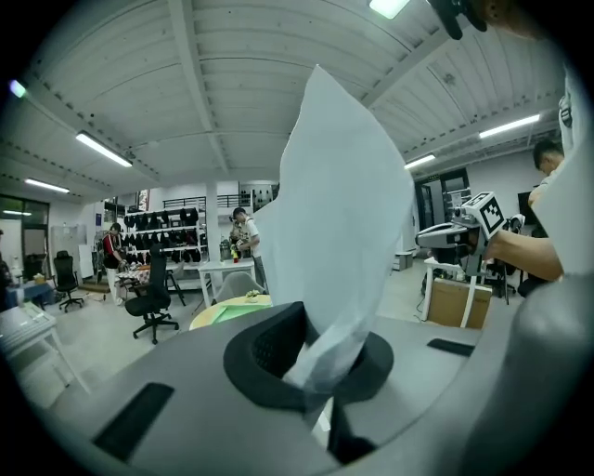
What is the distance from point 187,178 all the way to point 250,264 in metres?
2.987

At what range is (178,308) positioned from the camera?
1.850m

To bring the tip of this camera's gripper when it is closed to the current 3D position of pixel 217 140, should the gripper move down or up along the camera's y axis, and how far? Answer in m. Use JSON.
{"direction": "up", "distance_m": 1.678}

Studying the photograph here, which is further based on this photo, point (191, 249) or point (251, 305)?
point (191, 249)

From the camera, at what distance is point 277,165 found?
3402 mm

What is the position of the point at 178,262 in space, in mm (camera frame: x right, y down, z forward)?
(-2548, 535, 2437)

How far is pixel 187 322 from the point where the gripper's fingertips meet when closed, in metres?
2.465

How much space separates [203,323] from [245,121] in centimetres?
251.7

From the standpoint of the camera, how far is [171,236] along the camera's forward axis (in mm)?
2373

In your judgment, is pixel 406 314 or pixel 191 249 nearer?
pixel 406 314

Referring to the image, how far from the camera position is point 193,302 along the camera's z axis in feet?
6.994

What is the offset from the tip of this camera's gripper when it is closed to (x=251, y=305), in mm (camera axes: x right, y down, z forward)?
(-288, 356, 666)

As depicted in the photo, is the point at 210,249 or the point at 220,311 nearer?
the point at 220,311

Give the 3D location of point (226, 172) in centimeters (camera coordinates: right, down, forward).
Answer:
(-175.0, -159.1, 304.5)

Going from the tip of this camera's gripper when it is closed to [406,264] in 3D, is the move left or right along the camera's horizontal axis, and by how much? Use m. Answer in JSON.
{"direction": "right", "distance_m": 2.975}

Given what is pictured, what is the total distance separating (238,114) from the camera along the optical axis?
61.04 inches

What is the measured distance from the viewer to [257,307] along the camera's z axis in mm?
777

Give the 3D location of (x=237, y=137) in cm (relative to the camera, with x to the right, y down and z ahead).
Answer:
(-108.2, -177.0, 205.5)

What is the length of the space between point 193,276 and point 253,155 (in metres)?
3.231

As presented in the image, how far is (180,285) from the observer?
7.958ft

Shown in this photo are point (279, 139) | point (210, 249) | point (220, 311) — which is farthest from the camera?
point (210, 249)

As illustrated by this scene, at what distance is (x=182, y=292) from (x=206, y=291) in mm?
1487

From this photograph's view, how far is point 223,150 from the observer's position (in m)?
2.351

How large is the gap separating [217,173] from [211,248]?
6.252 feet

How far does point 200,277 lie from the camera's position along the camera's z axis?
5.677 ft

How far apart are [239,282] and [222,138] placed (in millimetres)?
2414

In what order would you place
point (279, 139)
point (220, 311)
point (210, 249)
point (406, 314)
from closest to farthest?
1. point (220, 311)
2. point (406, 314)
3. point (279, 139)
4. point (210, 249)
